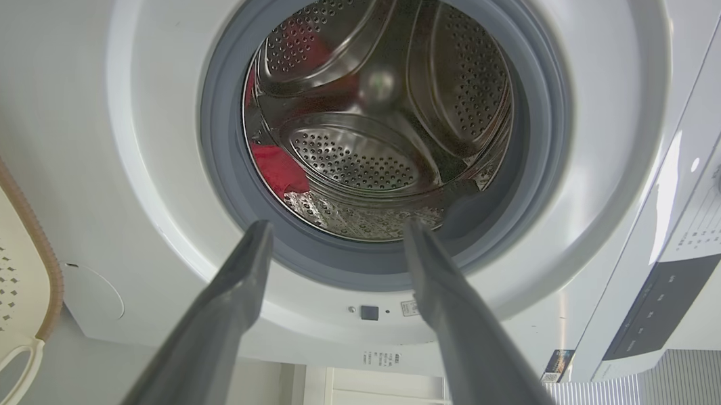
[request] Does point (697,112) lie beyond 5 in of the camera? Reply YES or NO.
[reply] YES
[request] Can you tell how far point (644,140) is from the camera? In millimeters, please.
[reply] 285 mm
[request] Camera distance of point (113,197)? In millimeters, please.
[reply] 351 mm
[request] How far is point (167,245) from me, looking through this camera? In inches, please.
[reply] 14.6 in
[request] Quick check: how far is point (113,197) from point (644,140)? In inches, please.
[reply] 20.5 in
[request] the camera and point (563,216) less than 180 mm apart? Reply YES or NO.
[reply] NO
